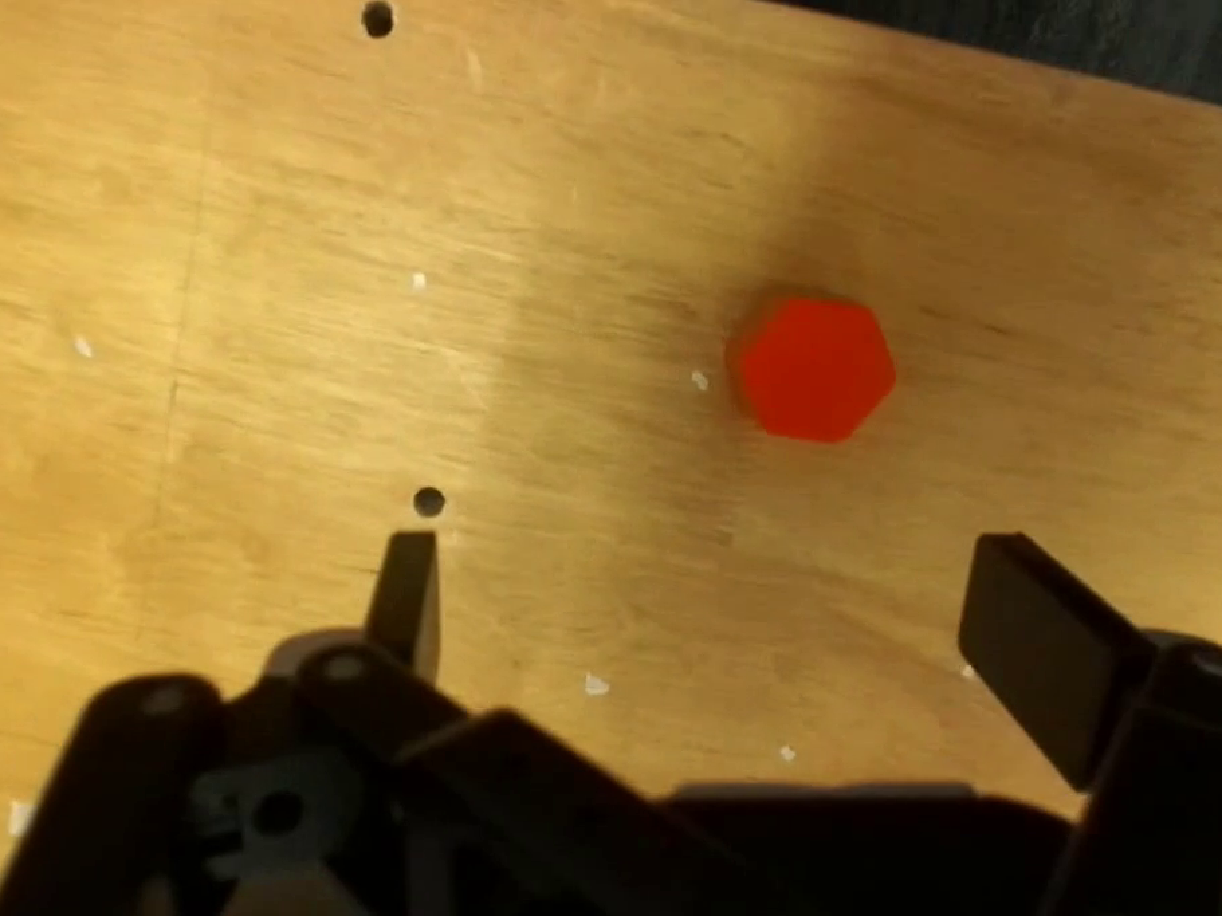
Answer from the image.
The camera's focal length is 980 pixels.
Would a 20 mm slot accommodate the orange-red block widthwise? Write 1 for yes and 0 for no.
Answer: 0
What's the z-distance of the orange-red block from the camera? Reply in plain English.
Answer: Depth: 246 mm.
